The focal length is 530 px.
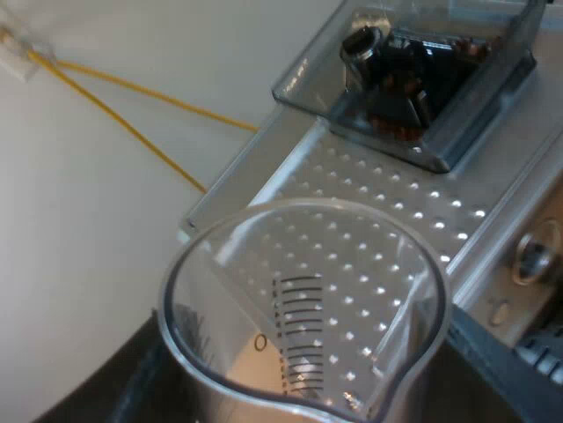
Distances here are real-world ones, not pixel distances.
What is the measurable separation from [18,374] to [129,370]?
112.1cm

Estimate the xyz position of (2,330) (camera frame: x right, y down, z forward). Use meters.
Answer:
(-0.543, 0.199, 1.020)

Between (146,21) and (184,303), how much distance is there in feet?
3.45

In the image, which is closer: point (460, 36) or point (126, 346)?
point (126, 346)

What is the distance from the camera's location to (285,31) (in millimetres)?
1210

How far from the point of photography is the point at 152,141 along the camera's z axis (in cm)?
110.3

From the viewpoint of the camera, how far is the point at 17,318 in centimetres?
102.8

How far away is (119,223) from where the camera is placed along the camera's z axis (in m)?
1.09

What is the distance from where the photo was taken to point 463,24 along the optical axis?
1.257 ft

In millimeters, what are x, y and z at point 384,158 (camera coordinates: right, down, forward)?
(72, -50, 399)

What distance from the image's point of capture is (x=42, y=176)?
1.00m

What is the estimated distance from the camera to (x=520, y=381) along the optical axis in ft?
0.27

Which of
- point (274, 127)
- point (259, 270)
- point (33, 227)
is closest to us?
point (259, 270)

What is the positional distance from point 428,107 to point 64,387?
1024 millimetres

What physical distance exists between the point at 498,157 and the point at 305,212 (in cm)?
25.5

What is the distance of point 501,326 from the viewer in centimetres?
34.6

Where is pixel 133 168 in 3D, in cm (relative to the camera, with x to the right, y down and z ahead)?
(-31.3, -11.3, 108.0)

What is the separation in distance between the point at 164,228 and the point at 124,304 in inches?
7.09

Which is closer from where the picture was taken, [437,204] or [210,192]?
[437,204]

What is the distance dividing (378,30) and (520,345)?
24.4 centimetres

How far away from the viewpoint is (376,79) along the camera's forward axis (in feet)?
1.30

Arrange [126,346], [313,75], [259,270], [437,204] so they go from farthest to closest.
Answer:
[313,75], [437,204], [259,270], [126,346]

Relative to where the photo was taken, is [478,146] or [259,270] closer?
[259,270]
